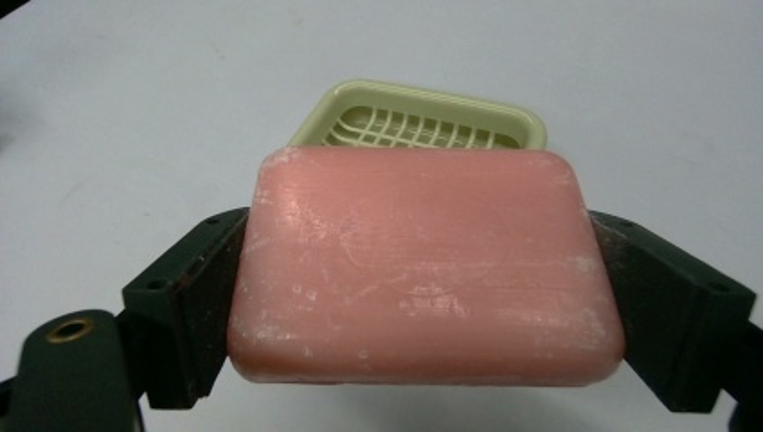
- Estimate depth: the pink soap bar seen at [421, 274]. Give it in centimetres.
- 7.6 centimetres
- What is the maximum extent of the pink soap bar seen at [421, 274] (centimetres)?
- 7.4 centimetres
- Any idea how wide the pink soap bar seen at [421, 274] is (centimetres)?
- 5.1 centimetres
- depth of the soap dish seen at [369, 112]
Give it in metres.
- 0.231 metres
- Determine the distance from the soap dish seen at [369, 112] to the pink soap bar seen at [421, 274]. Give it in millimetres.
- 172 millimetres
